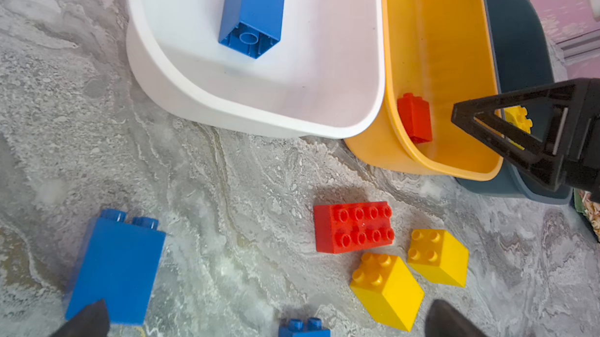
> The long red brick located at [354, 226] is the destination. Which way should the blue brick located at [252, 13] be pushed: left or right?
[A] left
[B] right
[B]
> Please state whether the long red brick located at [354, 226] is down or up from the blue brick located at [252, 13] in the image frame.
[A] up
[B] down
[B]
